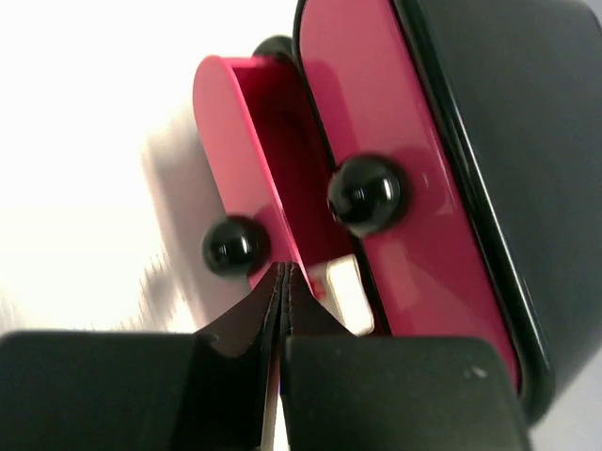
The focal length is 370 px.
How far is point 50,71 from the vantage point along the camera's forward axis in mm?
225

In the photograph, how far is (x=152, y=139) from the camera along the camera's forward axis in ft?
0.82

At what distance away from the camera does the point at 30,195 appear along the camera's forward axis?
0.20 meters

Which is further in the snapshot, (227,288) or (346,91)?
(227,288)

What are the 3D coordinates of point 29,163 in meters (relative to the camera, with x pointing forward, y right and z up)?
(0.209, -0.156, 0.039)

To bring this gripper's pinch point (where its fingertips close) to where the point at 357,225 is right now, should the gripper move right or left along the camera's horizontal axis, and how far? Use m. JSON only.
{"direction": "right", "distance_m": 0.026}

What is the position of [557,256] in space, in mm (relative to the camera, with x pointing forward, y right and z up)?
(129, 91, -9)

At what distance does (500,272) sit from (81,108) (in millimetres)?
249

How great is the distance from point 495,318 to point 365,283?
0.178 feet

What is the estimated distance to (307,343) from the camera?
0.110ft

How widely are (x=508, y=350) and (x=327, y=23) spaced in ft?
0.45

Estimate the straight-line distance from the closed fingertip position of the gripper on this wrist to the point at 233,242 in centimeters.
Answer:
2.6

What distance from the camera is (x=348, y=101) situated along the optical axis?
0.15m

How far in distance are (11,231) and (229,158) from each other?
12.9 centimetres

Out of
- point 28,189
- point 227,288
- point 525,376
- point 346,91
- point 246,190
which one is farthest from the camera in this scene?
point 227,288

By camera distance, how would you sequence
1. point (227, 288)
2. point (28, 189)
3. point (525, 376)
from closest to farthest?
1. point (525, 376)
2. point (28, 189)
3. point (227, 288)

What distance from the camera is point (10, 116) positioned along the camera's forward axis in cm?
20.9

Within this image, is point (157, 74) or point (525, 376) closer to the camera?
point (525, 376)

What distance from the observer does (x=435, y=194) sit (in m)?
0.12

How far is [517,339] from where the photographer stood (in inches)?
4.47

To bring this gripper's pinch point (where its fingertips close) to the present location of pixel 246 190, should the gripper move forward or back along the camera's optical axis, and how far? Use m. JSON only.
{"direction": "forward", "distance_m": 0.019}

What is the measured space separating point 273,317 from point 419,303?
7.1cm

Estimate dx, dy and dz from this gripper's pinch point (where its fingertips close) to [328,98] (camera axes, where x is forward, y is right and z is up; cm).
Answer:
(0.6, 1.8, 7.3)

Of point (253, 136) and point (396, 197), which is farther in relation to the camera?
point (253, 136)

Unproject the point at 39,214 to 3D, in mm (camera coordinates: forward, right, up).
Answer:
(206, -148, 9)

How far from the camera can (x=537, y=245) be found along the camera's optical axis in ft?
0.40

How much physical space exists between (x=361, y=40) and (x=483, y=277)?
94 millimetres
